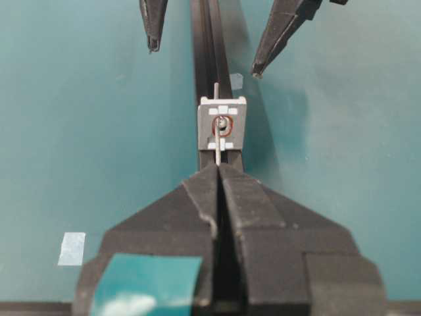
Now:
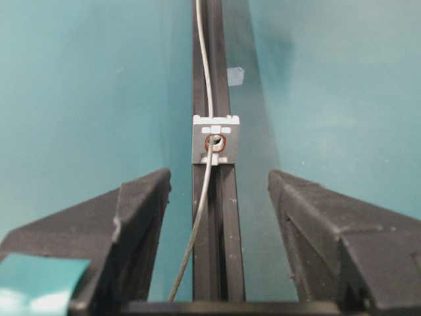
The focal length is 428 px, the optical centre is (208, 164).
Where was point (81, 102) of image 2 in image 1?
[82, 106]
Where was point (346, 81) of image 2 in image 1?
[344, 83]
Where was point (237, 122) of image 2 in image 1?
[244, 102]
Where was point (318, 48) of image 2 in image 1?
[314, 54]
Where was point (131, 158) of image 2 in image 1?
[134, 157]
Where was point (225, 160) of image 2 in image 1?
[232, 145]
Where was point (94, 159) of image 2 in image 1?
[96, 159]
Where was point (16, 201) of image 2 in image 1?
[17, 199]
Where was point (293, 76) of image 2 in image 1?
[292, 79]
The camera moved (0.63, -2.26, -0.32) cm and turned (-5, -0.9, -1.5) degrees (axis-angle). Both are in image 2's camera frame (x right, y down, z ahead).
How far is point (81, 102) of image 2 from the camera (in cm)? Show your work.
In image 1: (82, 106)
Lens distortion: small
Corrected for the turn = (82, 106) rotated by (5, 0.9, 1.5) degrees = (89, 65)
Shift in y = 65 − 102 = -37 px
Pixels from centre = 65 − 164 = -99 px
Depth = (focal length × move down − pixels from centre × move ahead) ÷ shift = (428 × (-2.26) − (-99) × (-0.32)) ÷ (-37) = (-967.28 − 31.68) ÷ (-37) = -998.96 ÷ (-37) = 27.0 cm
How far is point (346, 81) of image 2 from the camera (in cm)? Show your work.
In image 1: (344, 83)
Lens distortion: small
Corrected for the turn = (344, 83) rotated by (5, 0.9, 1.5) degrees = (357, 47)
Shift in y = 47 − 81 = -34 px
Pixels from centre = 47 − 164 = -117 px
Depth = (focal length × move down − pixels from centre × move ahead) ÷ shift = (428 × (-2.26) − (-117) × (-0.32)) ÷ (-34) = (-967.28 − 37.44) ÷ (-34) = -1004.72 ÷ (-34) = 29.6 cm
